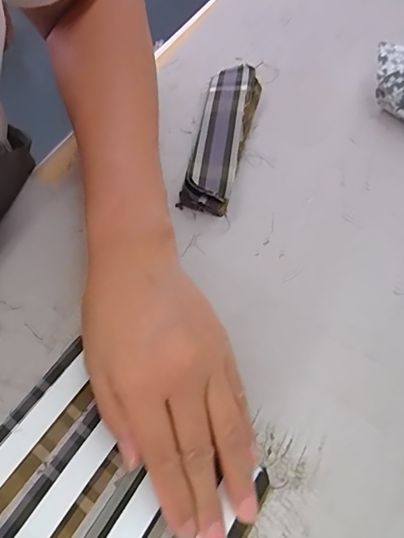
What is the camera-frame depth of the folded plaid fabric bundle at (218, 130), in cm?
35.0
